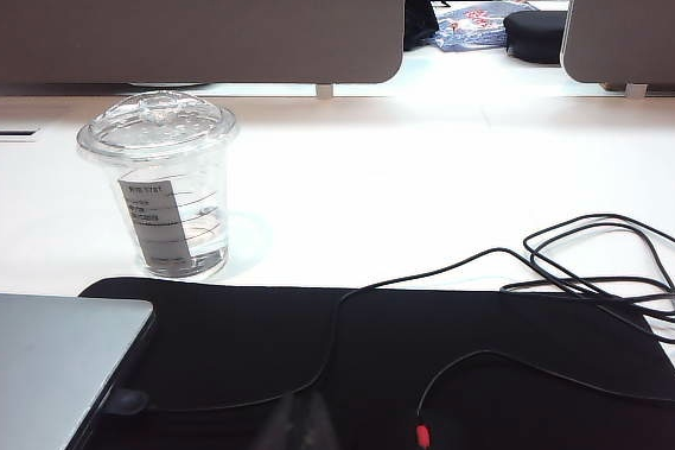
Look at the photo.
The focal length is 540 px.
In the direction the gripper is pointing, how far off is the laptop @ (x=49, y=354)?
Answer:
About 13cm, forward only.
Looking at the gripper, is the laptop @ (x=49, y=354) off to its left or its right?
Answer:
I'd say left.
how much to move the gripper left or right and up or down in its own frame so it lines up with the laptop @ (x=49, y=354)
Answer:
Move the gripper 15cm to the left and 13cm down.
